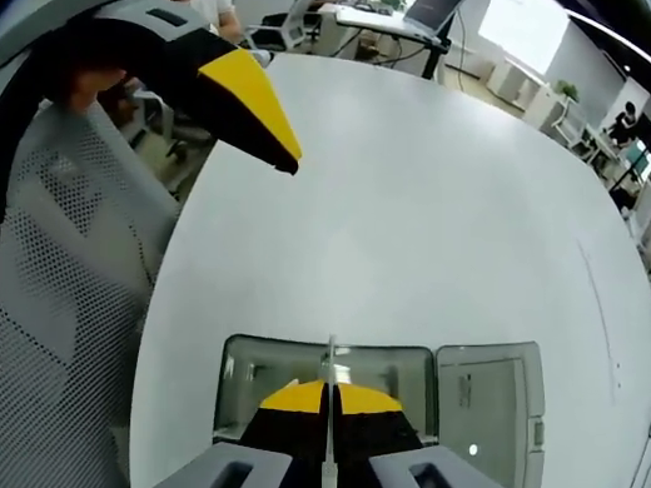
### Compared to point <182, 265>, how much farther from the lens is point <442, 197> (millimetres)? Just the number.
87

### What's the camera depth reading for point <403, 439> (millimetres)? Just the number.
58

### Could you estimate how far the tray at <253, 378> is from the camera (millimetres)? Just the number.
154

